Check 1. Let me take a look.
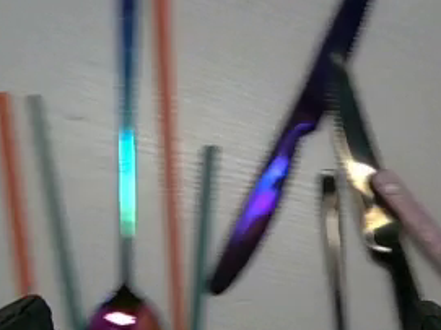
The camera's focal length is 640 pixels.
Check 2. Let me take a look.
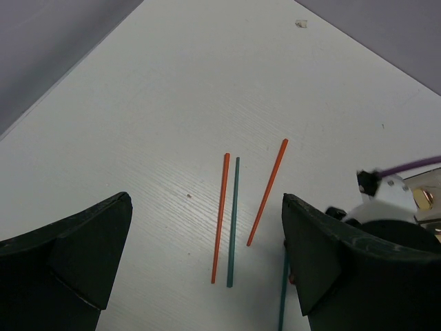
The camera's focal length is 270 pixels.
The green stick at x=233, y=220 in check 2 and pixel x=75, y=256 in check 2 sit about 31.4 centimeters from each other.
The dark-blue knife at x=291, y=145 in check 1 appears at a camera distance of 33.4 centimeters.
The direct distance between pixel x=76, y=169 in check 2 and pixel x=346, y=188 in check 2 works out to 42.3 centimeters.
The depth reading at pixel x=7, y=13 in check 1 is 32.3 centimeters.
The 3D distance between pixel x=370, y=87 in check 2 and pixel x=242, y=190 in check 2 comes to 36.7 centimeters.
